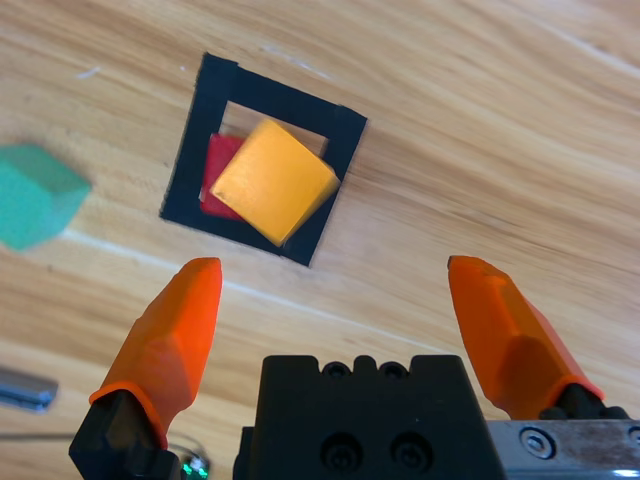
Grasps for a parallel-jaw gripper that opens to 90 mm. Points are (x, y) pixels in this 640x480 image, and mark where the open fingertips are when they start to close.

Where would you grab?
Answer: [[225, 134], [324, 215]]

